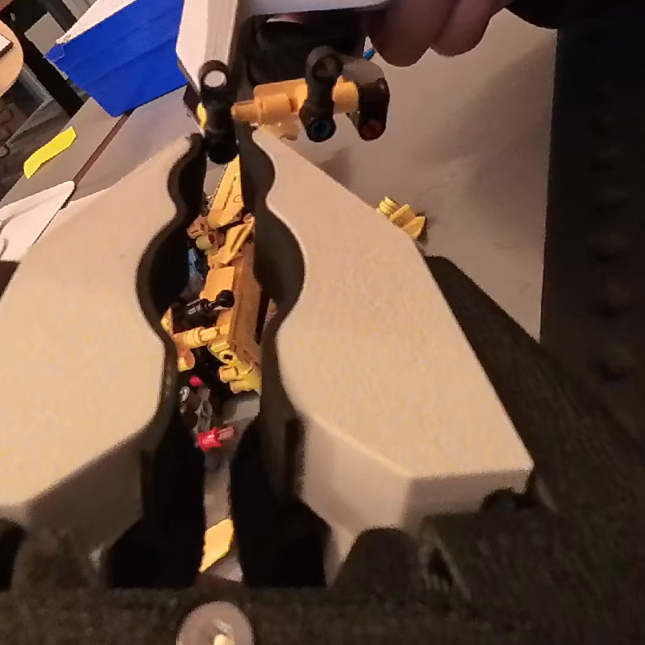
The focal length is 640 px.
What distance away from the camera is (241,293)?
0.928 feet

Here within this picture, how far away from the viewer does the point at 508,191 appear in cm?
28.6

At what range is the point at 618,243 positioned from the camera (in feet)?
0.704

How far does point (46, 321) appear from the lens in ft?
0.267

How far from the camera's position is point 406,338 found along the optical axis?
86 mm

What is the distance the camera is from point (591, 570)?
0.223ft

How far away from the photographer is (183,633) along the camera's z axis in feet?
0.182

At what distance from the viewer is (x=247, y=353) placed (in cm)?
27.2
